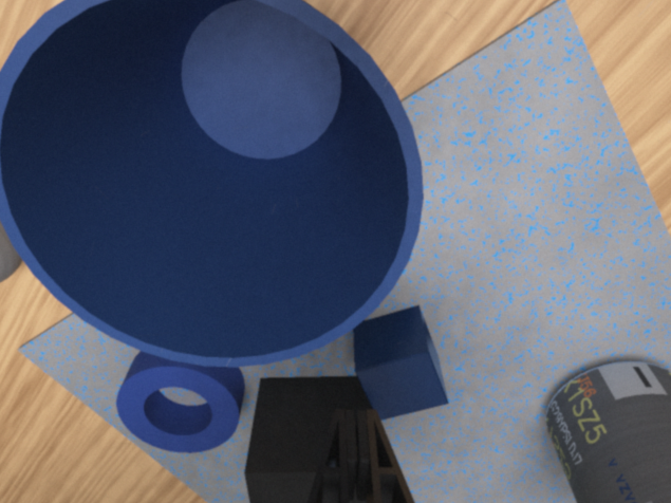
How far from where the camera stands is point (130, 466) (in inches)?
12.40

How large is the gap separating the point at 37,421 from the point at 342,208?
0.235 m

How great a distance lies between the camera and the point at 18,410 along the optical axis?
0.292m

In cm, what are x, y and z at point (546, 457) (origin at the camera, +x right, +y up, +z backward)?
(11.3, -11.0, -30.3)

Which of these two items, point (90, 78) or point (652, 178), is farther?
point (652, 178)

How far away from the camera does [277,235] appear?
0.172 meters

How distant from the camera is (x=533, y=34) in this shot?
19.0 cm

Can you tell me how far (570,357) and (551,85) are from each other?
0.133 meters

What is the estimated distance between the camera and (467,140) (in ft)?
0.688

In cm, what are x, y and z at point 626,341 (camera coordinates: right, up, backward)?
(13.4, -4.2, -26.1)

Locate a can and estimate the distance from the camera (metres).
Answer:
(631, 444), 0.228 metres

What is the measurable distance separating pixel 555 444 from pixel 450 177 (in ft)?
0.475

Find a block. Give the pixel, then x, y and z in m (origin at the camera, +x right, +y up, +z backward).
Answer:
[295, 443], at (-0.017, -0.082, -0.240)

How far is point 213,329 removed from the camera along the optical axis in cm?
14.3

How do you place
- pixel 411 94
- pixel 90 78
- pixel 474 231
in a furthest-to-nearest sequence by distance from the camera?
pixel 474 231, pixel 411 94, pixel 90 78

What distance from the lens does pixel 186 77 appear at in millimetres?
194

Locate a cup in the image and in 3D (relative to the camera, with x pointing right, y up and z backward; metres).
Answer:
(203, 167), at (-0.046, 0.029, -0.191)

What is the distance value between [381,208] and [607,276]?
15.2 cm

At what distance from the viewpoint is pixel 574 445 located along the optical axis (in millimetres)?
250

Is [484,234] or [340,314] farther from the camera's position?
[484,234]
